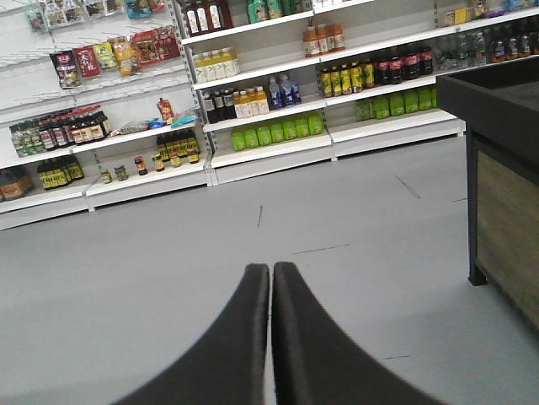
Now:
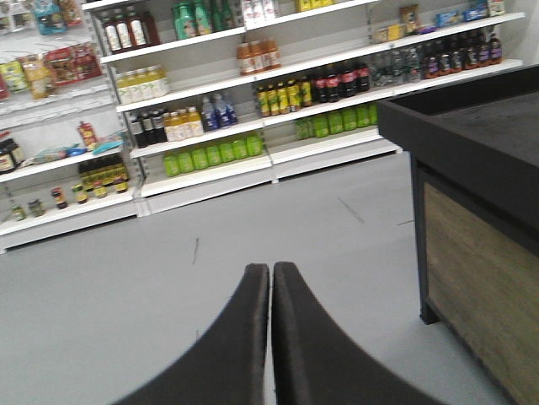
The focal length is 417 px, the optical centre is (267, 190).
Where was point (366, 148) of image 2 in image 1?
[427, 130]
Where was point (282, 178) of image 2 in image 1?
[341, 156]
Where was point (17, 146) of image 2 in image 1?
[106, 118]
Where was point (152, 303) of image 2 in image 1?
[222, 256]
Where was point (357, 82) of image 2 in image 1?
[421, 65]
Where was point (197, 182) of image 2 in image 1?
[261, 157]
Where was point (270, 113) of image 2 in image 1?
[333, 94]
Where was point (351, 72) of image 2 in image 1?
[415, 55]
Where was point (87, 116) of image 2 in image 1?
[166, 93]
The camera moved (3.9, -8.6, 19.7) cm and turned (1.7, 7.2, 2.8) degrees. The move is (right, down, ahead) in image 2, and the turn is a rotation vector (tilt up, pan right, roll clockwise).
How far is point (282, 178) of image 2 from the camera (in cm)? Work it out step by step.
In image 1: (341, 156)
Lens distortion: small
Without the rotation = (341, 156) rotated by (-1.7, -7.2, -2.8) degrees = (286, 167)
Disparity in y = 167 − 178 = -11 px
Pixels from centre = 167 − 190 = -23 px
Depth = (focal length × move down − pixels from centre × move ahead) ÷ disparity = (417 × (-8.6) − (-23) × 19.7) ÷ (-11) = (-3586.2 − (-453.1)) ÷ (-11) = -3133.1 ÷ (-11) = 284.8 cm
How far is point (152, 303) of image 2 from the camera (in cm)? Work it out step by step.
In image 1: (222, 256)
Lens distortion: small
Without the rotation = (222, 256) rotated by (-1.7, -7.2, -2.8) degrees = (171, 274)
Disparity in y = 274 − 303 = -29 px
Pixels from centre = 274 − 190 = 84 px
Depth = (focal length × move down − pixels from centre × move ahead) ÷ disparity = (417 × (-8.6) − 84 × 19.7) ÷ (-29) = (-3586.2 − 1654.8) ÷ (-29) = -5241 ÷ (-29) = 180.7 cm
